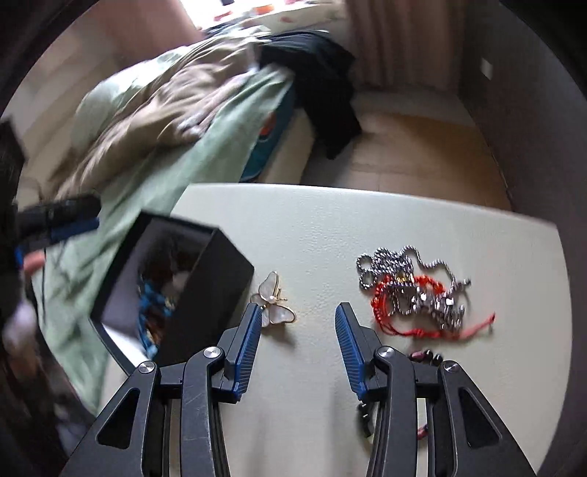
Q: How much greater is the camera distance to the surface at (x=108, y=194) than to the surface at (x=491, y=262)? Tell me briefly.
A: Roughly 0.23 metres.
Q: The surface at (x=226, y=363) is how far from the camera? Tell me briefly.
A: 0.07 metres or so.
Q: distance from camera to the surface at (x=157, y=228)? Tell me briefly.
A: 0.18 metres.
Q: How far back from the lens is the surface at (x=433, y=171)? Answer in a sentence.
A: The depth is 0.71 metres.
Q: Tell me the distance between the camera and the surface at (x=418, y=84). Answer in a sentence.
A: Its depth is about 0.97 metres.
